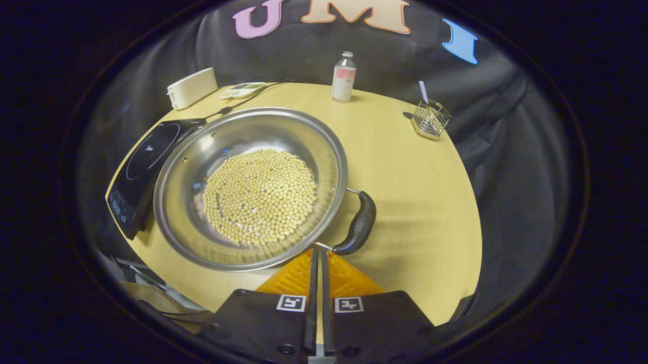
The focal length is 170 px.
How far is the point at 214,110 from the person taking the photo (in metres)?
0.38

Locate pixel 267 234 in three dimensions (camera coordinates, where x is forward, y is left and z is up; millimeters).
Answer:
(188, 73, -69)

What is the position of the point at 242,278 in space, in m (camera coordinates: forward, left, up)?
(0.156, 0.106, -0.135)

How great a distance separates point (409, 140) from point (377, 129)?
87mm

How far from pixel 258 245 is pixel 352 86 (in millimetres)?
499

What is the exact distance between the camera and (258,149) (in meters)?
0.27

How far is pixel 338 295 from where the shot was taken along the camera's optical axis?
0.238ft

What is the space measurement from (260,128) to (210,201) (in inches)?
6.35

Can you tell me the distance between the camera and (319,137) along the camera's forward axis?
21.3cm

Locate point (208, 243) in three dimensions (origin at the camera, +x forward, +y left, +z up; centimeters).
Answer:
(15.4, 14.8, -8.3)

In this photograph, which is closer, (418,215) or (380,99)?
(418,215)

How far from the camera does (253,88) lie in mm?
449

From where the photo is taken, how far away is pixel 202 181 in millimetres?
220

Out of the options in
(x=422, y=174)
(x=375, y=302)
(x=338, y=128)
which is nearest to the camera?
(x=375, y=302)

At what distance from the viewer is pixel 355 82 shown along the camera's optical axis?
513 mm

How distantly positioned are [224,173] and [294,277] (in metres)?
0.23

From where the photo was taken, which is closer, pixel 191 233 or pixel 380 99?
pixel 191 233

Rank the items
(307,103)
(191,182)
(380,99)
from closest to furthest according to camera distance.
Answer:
1. (191,182)
2. (307,103)
3. (380,99)

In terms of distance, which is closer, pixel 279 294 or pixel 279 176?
pixel 279 294

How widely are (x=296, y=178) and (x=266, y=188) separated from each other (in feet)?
0.16

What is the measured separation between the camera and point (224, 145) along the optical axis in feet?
0.81

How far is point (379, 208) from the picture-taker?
9.25 inches

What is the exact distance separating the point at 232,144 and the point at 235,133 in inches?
0.92
